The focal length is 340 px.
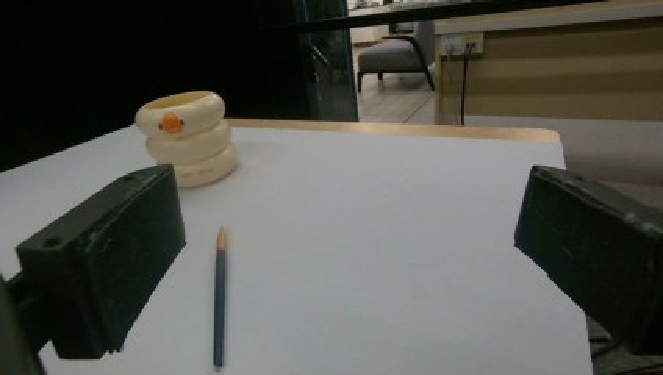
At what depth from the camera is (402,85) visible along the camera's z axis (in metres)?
3.595

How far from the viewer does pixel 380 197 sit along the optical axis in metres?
0.326

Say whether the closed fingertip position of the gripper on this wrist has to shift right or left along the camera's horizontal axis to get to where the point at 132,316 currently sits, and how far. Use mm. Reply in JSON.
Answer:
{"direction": "left", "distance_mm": 49}

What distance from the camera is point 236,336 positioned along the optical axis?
0.211 meters

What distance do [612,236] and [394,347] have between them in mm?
149

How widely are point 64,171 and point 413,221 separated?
556 millimetres

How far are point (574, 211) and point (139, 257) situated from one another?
0.091 metres

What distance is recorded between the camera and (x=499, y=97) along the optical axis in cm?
141.7

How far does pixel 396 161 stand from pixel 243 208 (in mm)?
178

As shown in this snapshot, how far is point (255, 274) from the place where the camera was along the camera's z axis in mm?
258

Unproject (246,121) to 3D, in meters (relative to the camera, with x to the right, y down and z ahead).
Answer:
(-0.174, -0.136, 0.702)

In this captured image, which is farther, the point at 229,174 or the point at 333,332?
the point at 229,174

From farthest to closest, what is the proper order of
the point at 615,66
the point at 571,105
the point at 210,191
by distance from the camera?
the point at 571,105 → the point at 615,66 → the point at 210,191

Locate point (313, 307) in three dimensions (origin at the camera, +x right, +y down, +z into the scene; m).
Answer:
(-0.011, 0.078, 0.221)

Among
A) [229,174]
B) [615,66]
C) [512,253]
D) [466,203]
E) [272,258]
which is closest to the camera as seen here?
[512,253]

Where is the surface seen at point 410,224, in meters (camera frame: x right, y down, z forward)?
(0.066, 0.031, 0.281)

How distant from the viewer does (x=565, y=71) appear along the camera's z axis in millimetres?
1240

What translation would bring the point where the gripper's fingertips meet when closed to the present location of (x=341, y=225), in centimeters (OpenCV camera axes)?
(0.1, 2.7, 18.2)

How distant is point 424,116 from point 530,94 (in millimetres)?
1279

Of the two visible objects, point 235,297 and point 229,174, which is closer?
point 235,297

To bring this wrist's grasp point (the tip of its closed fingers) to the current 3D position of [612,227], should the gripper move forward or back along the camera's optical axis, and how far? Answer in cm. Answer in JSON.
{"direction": "back", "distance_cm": 5.1}

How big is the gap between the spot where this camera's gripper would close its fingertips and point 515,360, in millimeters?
130

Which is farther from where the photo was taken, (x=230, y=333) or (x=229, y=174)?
(x=229, y=174)

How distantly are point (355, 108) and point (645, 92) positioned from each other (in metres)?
1.573

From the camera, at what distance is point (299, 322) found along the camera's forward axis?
212 millimetres

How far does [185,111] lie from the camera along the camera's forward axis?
373 mm

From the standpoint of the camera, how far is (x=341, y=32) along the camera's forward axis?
2.043 m
